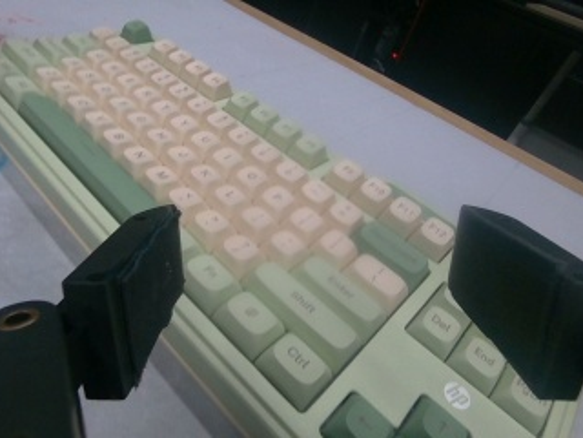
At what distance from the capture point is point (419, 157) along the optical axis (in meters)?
0.339

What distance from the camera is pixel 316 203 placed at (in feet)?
0.648

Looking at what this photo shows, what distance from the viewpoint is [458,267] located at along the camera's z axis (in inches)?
3.95

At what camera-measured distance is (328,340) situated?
0.470ft

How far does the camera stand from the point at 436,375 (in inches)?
5.91

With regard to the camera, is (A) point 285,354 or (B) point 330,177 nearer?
(A) point 285,354

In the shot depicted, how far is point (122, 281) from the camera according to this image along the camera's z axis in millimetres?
66

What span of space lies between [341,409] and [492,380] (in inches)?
2.44

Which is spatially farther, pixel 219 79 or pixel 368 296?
pixel 219 79

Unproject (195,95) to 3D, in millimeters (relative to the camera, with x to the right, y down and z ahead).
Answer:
(-60, -77, 247)

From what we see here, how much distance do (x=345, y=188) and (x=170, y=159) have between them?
0.303 feet

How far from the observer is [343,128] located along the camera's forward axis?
1.126 ft

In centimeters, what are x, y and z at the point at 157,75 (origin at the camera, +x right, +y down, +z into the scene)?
(-8.6, -9.2, 25.3)

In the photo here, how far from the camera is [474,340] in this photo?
158mm

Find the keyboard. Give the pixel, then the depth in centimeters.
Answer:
[201, 172], 19.7 centimeters

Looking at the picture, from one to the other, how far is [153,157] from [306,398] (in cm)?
13.4

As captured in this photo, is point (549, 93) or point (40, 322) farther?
point (549, 93)

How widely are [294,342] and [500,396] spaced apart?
80 millimetres
